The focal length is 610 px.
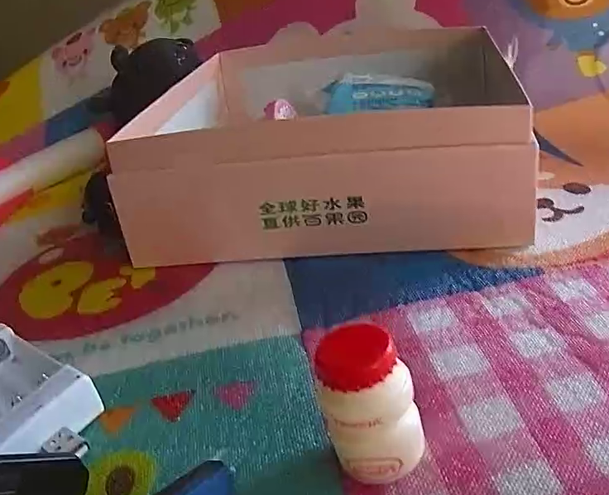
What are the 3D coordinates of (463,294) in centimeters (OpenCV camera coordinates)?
(6.5, 1.9, 24.7)

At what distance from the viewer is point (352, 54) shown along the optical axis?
16.95 inches

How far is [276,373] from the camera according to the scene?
0.222m

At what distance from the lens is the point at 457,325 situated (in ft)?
0.746

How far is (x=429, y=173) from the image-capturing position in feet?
0.857

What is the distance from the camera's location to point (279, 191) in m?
0.277

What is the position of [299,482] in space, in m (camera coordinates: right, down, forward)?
(-0.003, 0.069, 0.175)

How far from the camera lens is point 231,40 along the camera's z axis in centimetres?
52.3

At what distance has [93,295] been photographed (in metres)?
0.295

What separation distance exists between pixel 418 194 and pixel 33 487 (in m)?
0.193

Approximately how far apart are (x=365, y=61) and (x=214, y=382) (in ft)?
0.940

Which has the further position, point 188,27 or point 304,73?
point 188,27

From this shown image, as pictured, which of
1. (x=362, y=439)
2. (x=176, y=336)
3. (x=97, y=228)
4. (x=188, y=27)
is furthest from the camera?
(x=188, y=27)

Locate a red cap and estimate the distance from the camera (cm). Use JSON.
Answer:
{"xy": [356, 355], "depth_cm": 15.5}

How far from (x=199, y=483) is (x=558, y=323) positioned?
15.8cm

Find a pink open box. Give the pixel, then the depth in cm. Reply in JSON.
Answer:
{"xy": [330, 178], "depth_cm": 27.0}

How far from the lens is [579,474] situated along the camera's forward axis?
0.508 feet

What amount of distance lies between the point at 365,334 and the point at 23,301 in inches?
8.55

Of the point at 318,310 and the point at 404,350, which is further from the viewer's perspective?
the point at 318,310
